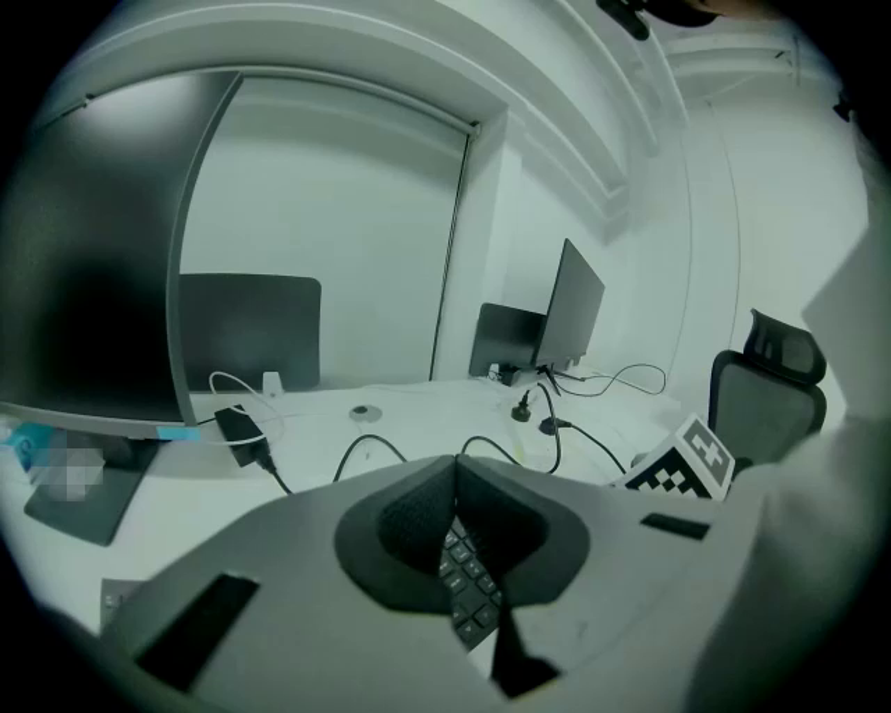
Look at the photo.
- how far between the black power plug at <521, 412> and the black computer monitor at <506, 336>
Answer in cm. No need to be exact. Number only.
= 32
